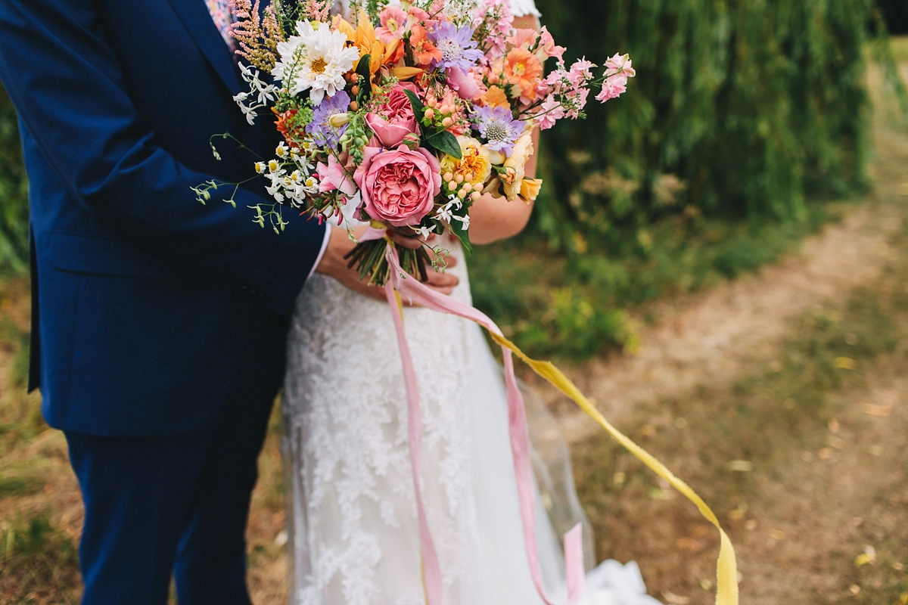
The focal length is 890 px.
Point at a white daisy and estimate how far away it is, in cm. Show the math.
Pixel: (314, 60)
Endpoints: (281, 81), (346, 41)
Size in the image = sqrt((346 - 281)**2 + (81 - 41)**2) = 76 px
Actual size ~ 7.5 cm
Distance from the camera = focal length * actual size / size in the image = 890 * 7.5 / 76 = 87.8 cm
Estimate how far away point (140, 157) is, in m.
0.960
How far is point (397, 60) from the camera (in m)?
0.917
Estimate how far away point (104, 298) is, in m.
1.006
